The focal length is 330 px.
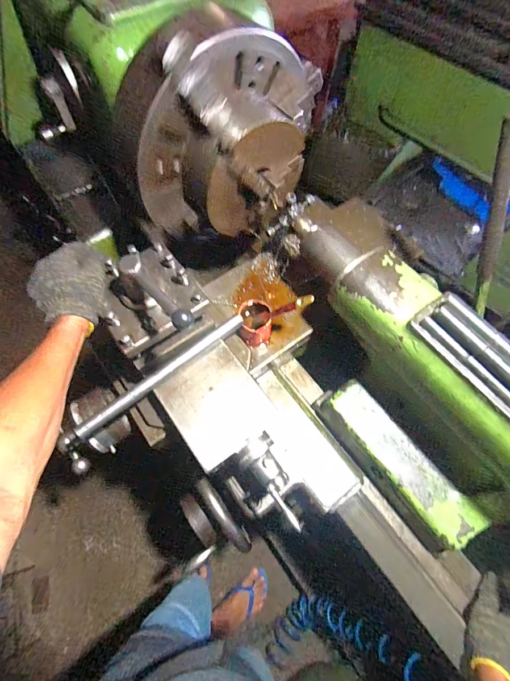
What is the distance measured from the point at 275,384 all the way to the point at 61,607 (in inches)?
46.06

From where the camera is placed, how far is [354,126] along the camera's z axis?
1.431 m

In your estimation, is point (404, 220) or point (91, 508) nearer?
point (91, 508)

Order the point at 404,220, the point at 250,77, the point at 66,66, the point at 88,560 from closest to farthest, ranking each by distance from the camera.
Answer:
1. the point at 250,77
2. the point at 66,66
3. the point at 88,560
4. the point at 404,220

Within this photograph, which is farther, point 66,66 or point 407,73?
point 407,73

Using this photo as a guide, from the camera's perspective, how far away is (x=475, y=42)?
108.6 centimetres

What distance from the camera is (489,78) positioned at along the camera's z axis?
111.1 cm

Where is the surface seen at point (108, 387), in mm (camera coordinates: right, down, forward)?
(-267, 85, 597)

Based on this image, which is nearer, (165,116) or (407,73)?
(165,116)

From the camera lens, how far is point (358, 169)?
4.865 ft

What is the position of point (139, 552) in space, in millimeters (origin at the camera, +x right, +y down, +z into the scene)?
(-427, 783, 1212)

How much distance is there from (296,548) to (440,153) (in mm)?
1622

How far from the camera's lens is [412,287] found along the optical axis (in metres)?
0.464

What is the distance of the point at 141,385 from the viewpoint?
0.498 metres

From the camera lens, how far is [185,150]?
559 mm

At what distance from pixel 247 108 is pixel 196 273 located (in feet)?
1.046

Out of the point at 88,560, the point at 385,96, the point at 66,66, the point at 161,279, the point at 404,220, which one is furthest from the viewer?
the point at 404,220

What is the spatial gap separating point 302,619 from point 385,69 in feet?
6.538

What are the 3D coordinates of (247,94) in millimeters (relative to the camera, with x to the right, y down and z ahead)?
(-13, -419, 560)

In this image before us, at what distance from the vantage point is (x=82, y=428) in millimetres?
463

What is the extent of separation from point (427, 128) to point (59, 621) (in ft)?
7.395

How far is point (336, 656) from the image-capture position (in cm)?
97.4

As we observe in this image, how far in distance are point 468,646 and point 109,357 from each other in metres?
0.735
